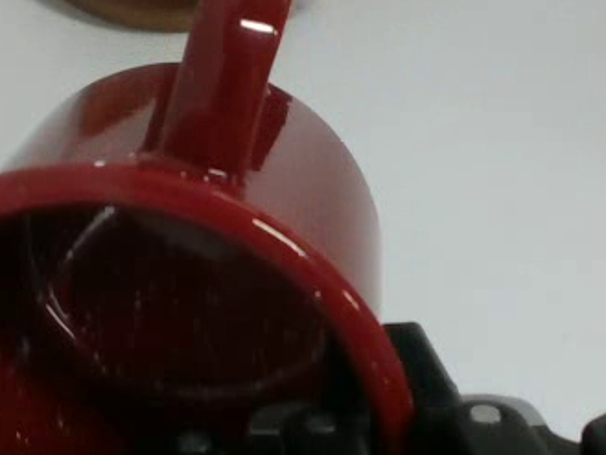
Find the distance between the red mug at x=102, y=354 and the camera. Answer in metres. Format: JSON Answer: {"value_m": 0.235}
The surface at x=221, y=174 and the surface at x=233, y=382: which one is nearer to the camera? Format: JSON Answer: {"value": "surface at x=221, y=174"}
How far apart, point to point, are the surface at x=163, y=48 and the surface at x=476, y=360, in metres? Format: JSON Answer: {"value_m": 0.147}
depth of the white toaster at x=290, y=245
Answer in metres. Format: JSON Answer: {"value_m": null}
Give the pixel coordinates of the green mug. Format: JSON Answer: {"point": null}
